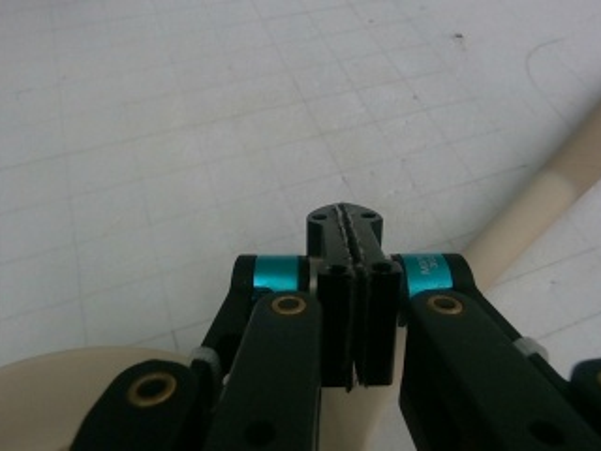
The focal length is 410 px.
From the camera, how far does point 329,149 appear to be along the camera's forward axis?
155 millimetres

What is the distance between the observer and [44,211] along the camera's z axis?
136 millimetres

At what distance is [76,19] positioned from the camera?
0.622ft

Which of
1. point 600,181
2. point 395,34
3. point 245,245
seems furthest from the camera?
point 395,34

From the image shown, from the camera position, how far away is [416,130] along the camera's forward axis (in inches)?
6.41

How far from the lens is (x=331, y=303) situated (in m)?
0.074

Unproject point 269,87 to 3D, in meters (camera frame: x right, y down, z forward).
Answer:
(-0.013, -0.058, 0.172)

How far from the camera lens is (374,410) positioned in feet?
0.314

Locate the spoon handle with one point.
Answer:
(598,126)

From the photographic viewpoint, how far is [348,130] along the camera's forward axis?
161 millimetres

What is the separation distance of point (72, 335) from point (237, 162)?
77mm

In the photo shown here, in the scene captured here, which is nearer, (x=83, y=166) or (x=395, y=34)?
(x=83, y=166)

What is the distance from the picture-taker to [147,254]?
0.129m

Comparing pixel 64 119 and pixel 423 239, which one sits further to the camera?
pixel 64 119

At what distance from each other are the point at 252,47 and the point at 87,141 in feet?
0.272

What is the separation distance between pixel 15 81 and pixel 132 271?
0.351ft

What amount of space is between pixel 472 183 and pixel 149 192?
0.116 meters

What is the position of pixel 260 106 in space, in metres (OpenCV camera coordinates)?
(-0.016, -0.048, 0.166)
